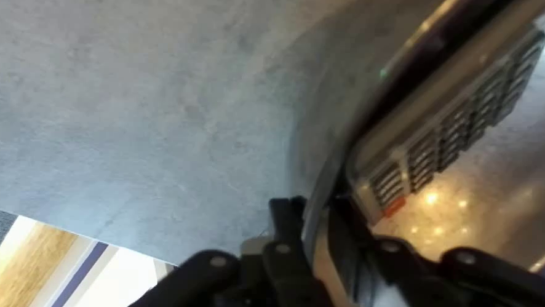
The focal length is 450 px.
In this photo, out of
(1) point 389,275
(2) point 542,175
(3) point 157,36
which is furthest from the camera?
(2) point 542,175

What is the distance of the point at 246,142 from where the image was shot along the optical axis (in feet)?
0.78

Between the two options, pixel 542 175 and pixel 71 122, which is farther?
pixel 542 175

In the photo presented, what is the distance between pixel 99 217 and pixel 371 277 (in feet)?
0.51

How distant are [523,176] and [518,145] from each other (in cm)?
1.8

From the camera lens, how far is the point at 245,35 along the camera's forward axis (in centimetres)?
20.1

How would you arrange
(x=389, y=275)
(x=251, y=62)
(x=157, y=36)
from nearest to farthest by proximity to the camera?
(x=389, y=275) → (x=157, y=36) → (x=251, y=62)

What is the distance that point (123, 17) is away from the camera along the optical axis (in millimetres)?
177

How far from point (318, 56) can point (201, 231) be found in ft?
0.39

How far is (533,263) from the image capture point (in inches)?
9.49

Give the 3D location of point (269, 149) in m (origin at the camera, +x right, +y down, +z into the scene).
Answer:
(-0.002, -0.002, 0.245)

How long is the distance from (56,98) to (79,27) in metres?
0.03

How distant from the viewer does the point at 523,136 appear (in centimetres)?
23.6

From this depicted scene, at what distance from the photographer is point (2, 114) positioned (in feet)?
0.59

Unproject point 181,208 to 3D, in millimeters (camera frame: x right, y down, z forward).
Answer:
(-51, 31, 246)

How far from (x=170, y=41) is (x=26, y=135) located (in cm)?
7.5

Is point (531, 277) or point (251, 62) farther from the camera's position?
point (251, 62)

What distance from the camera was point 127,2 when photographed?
174mm

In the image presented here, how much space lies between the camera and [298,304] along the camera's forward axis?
95 millimetres

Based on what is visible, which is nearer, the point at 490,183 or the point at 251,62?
the point at 251,62

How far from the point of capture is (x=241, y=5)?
7.61 inches

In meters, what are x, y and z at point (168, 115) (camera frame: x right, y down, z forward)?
(-0.049, -0.018, 0.210)

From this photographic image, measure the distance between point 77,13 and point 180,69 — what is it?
0.157 feet
